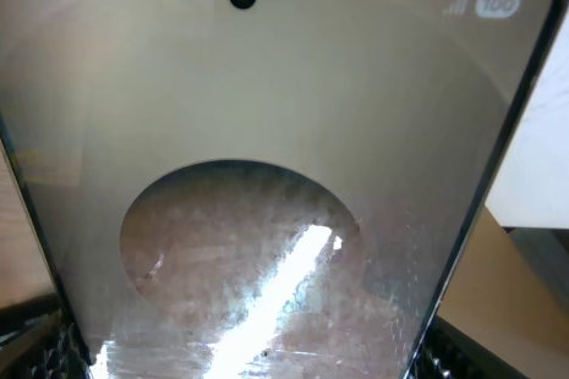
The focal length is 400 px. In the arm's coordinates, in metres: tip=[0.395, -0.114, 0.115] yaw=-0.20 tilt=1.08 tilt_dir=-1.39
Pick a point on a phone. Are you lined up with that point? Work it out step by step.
Phone: pixel (255, 117)
Spot straight below the gripper: (252, 331)
Offset right in the image ≈ 0.024 m
Offset up in the image ≈ 0.036 m
Image right, in the arm's axes = (cos(yaw), sin(yaw)) = (cos(-0.20), sin(-0.20)) = (0.980, -0.199)
Image up, in the arm's axes = (-sin(yaw), cos(yaw)) = (0.199, 0.980)
Move = offset right * image right + offset up * image up = 0.024 * (0.980, -0.199) + 0.036 * (0.199, 0.980) = (0.031, 0.031) m
New position = tip + move = (0.395, -0.114) + (0.031, 0.031) = (0.426, -0.083) m
Distance to move = sqrt(0.031^2 + 0.031^2) = 0.044 m
Lined up (within 0.02 m)? 0.044 >= 0.02, so no
